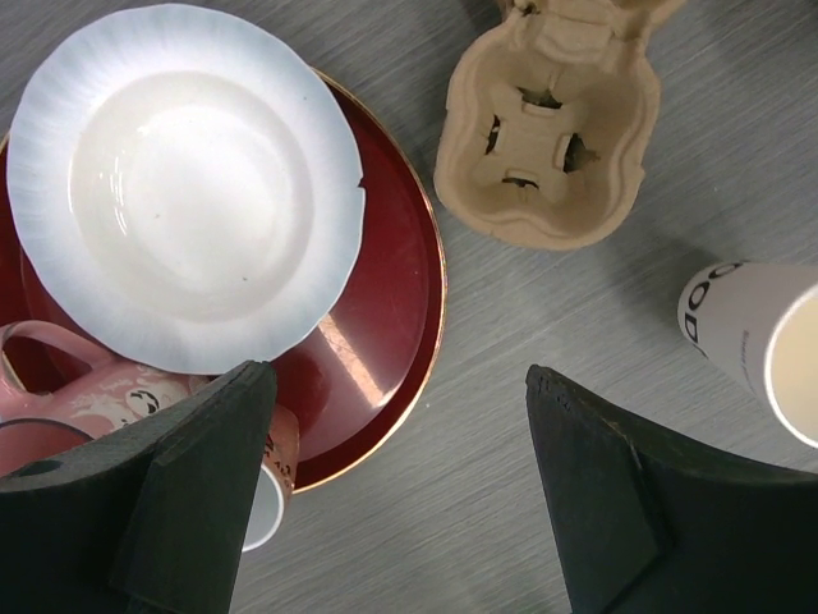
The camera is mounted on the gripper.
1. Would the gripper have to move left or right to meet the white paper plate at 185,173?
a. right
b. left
b.
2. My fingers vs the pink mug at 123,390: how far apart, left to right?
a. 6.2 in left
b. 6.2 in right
a.
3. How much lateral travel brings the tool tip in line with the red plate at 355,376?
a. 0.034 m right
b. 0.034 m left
b.
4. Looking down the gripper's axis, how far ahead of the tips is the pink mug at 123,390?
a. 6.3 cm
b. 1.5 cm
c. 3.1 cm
a.
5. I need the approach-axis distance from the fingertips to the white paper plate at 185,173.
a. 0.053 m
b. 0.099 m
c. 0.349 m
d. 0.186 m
d.
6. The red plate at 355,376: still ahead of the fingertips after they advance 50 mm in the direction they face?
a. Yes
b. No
a.
